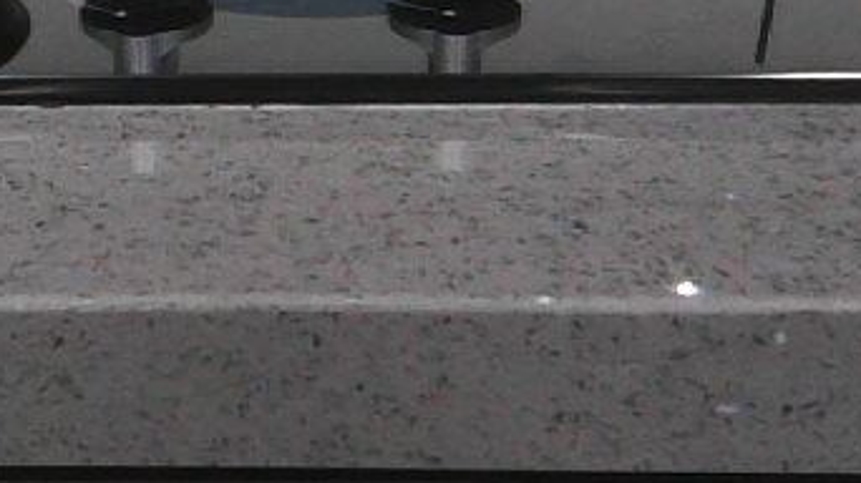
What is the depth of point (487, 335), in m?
0.235
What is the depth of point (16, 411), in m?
0.244
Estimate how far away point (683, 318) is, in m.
0.235
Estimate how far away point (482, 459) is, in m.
0.246
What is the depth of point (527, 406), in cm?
24.1
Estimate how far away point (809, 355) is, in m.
0.236
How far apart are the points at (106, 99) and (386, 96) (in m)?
0.071
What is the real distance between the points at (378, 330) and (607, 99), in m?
0.110
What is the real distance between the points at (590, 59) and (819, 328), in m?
0.633
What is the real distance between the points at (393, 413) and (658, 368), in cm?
5.1
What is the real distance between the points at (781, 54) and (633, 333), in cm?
68.8
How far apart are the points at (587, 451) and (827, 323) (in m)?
0.052
